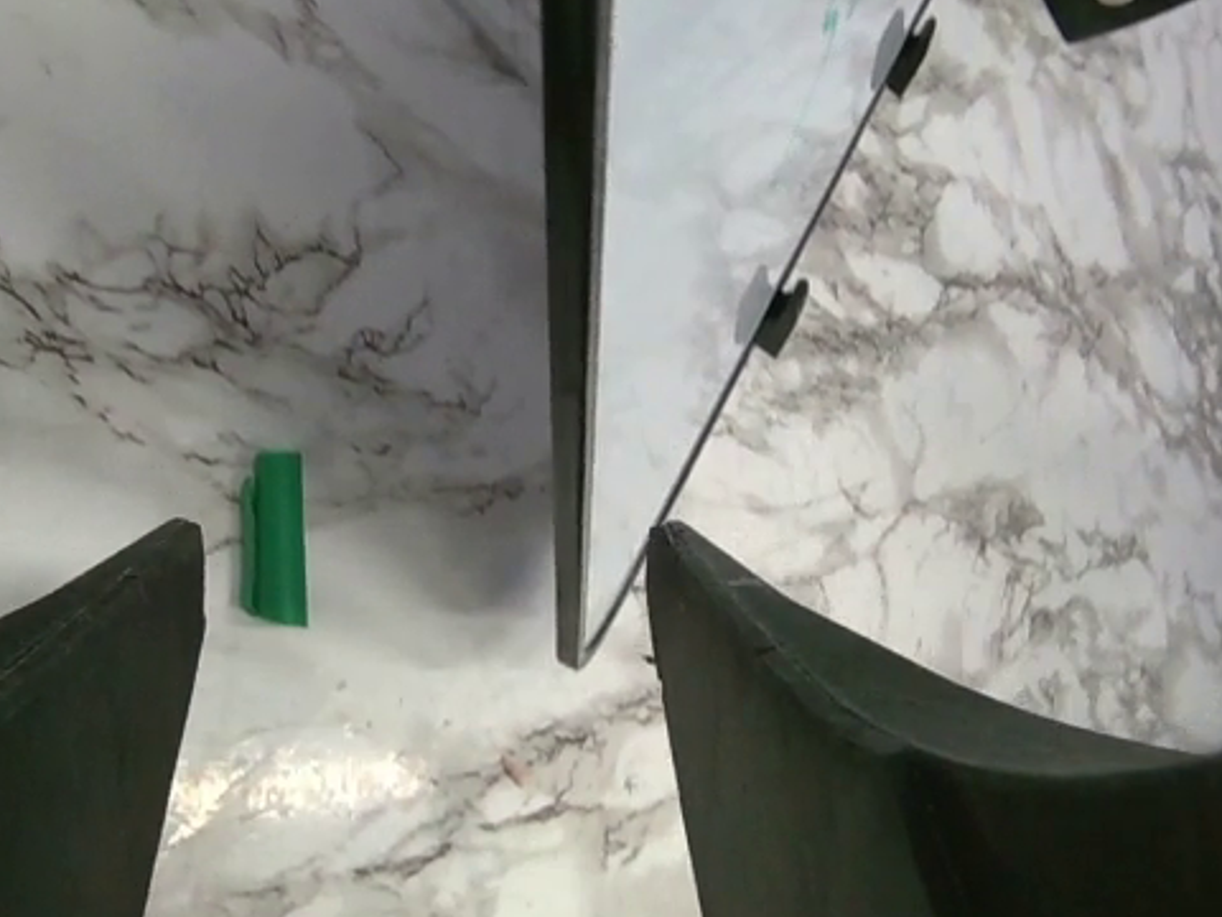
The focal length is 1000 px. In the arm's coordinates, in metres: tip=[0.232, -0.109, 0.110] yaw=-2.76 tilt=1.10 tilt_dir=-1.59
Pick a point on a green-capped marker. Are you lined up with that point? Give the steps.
Green-capped marker: at (273, 492)
Spot straight below the gripper: (173, 528)
Gap right in the image ≈ 0.021 m
Gap up in the image ≈ 0.008 m
Image right, in the arm's axes = (cos(yaw), sin(yaw)) = (cos(-2.76), sin(-2.76)) = (-0.928, -0.372)
Image up, in the arm's axes = (-sin(yaw), cos(yaw)) = (0.372, -0.928)
Move = gap right × image right + gap up × image up = 0.021 × (-0.928, -0.372) + 0.008 × (0.372, -0.928) = (-0.017, -0.015) m
Goal = tip + move = (0.232, -0.109) + (-0.017, -0.015) = (0.215, -0.124) m
Length of the move = √((-0.017)² + (-0.015)²) = 0.023 m
Lined up (within 0.02 m)? 0.023 ≥ 0.02, so no
